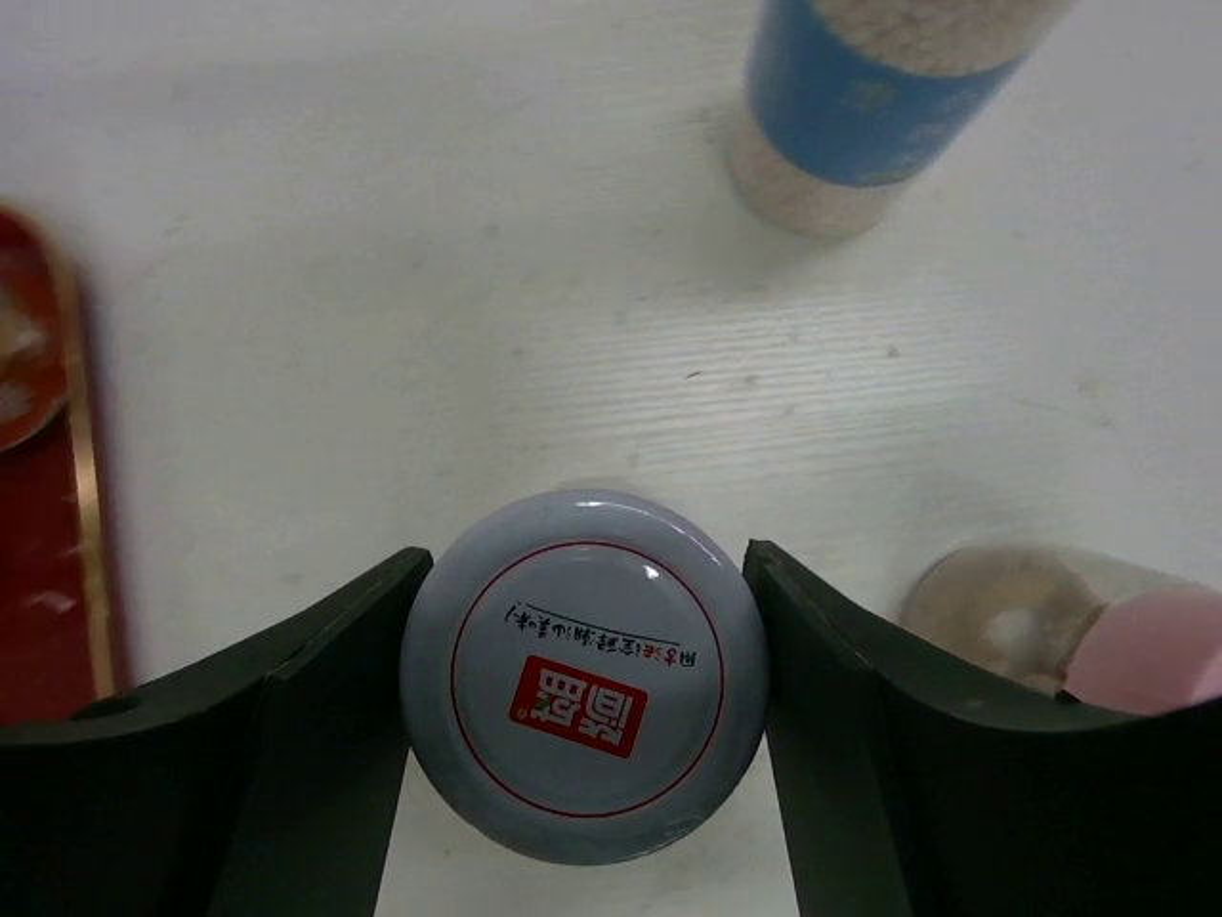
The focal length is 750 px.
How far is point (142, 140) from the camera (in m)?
0.243
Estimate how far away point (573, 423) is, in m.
0.234
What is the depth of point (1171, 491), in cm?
22.9
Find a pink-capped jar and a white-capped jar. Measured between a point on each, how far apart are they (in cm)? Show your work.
Pink-capped jar: pixel (1127, 648), depth ≈ 13.8 cm
White-capped jar: pixel (583, 677), depth ≈ 11.0 cm
Gap across the image ≈ 10.0 cm
Depth gap = 13.8 − 11.0 = 2.8 cm
Straight-line distance = √(gap across the image² + depth gap²) = √(10.0² + 2.8²) = 10.4 cm
